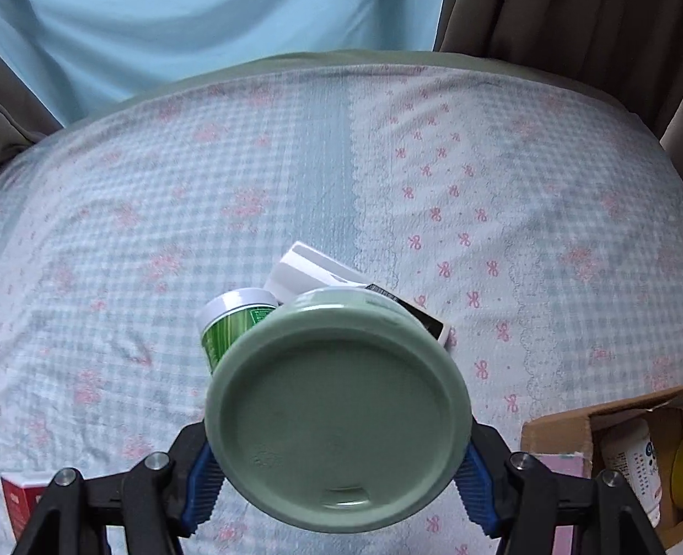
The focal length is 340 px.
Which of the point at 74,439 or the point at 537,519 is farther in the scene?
the point at 74,439

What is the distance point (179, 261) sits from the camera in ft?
1.054

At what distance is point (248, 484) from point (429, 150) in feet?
1.223

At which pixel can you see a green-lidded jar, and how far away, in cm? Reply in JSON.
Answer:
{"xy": [337, 416], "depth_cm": 8.1}

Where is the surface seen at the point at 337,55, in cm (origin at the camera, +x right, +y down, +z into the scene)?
(-0.6, -37.1, 47.9)

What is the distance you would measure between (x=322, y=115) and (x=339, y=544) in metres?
0.458

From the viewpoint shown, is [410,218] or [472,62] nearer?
[410,218]

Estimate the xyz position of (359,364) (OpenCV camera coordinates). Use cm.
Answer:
(0.4, 2.1, 8.1)

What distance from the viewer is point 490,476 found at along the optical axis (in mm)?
69

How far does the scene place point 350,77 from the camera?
43.4 cm

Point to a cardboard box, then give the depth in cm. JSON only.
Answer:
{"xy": [563, 427], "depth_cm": 16.3}

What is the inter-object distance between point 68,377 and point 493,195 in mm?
504

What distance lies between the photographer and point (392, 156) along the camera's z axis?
0.363 meters

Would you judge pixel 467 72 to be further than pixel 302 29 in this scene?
No

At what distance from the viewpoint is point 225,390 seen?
0.257ft

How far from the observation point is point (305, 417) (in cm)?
8.1

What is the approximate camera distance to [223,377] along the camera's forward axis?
7.8cm

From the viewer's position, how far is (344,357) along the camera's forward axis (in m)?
0.081

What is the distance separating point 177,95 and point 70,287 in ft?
1.117
